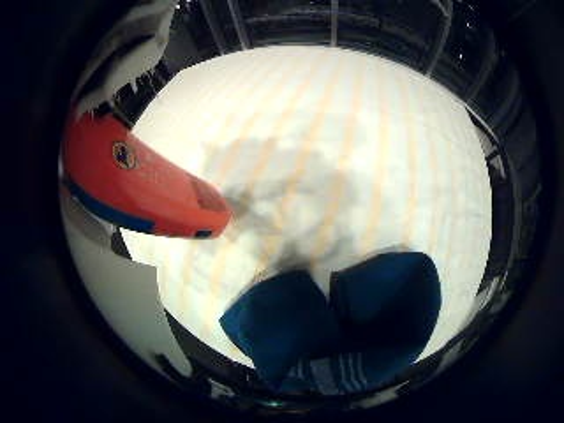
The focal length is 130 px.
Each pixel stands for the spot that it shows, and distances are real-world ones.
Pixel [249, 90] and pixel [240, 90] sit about 32 millimetres from each other.
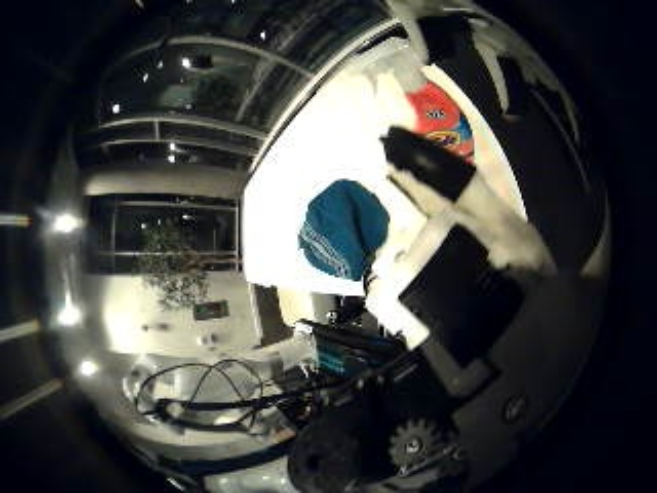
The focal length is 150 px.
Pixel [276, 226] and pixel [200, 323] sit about 3088 millimetres from each other.
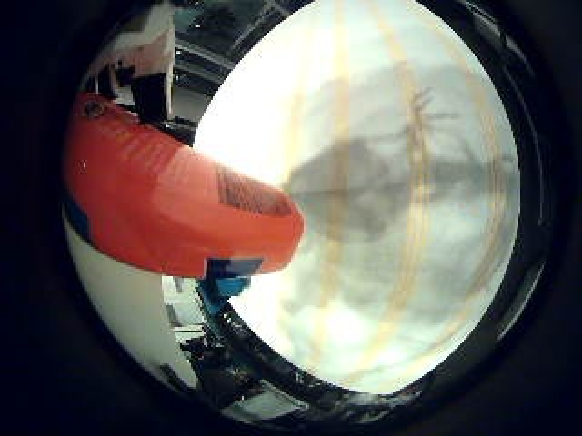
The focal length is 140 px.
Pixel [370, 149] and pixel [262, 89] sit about 246 millimetres from each other.
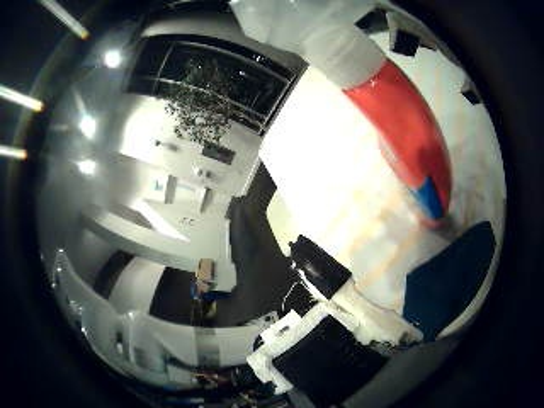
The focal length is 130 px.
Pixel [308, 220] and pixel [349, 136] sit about 248 millimetres from each other.
